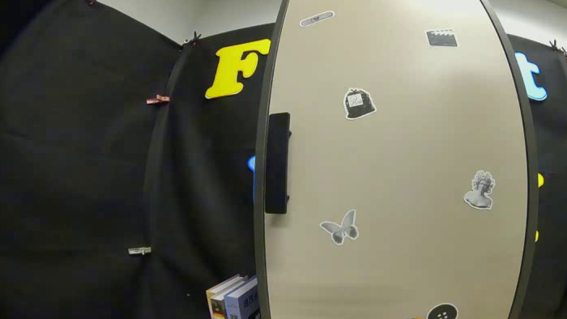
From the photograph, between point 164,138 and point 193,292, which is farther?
point 164,138

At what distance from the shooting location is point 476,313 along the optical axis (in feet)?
0.694

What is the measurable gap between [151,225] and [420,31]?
1176mm

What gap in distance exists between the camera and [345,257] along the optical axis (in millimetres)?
308

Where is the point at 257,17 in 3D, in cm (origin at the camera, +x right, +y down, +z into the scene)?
(-17.6, -80.9, 112.0)

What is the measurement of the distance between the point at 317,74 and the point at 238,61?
80.8cm

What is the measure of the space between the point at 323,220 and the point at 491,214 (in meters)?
0.221

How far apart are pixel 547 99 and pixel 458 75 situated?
0.855 meters

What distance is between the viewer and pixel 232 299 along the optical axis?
0.468 metres

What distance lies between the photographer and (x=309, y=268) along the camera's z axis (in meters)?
0.327

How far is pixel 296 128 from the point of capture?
368 millimetres

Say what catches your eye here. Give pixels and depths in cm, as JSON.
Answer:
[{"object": "bust", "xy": [481, 189], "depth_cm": 24.6}, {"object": "butterfly", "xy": [340, 227], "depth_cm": 31.7}, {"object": "black button", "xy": [442, 315], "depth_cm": 23.4}, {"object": "black bar handle", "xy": [277, 163], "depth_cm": 34.2}, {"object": "cabinet door", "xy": [393, 182], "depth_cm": 29.8}]

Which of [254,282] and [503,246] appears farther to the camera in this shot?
[254,282]

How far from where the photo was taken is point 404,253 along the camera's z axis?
276 millimetres

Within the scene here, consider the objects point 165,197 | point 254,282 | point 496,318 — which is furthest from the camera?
point 165,197

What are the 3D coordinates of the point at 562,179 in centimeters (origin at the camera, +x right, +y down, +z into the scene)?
(100.5, 1.9, 53.4)

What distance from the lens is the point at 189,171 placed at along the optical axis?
3.347 ft

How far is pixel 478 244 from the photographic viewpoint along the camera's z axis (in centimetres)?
23.5
